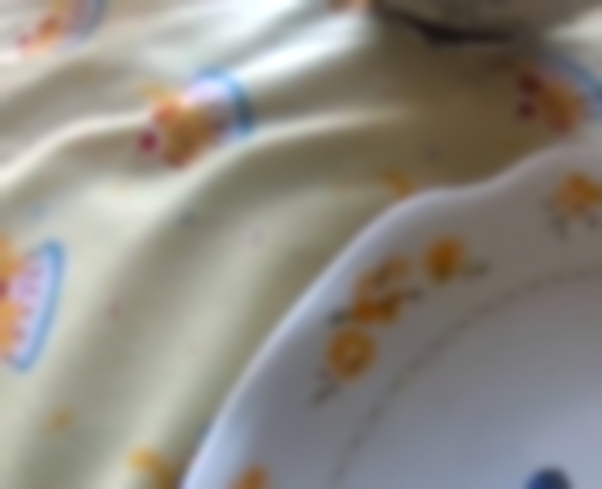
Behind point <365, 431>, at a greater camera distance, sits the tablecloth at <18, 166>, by 7cm.
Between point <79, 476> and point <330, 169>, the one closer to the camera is point <79, 476>.
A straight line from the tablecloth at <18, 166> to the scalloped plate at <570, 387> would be 18cm long.
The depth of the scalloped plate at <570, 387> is 11cm.
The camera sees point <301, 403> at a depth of 9cm.
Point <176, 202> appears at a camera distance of 16cm.
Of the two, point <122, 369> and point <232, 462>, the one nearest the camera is point <232, 462>.
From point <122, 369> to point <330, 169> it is 8cm.
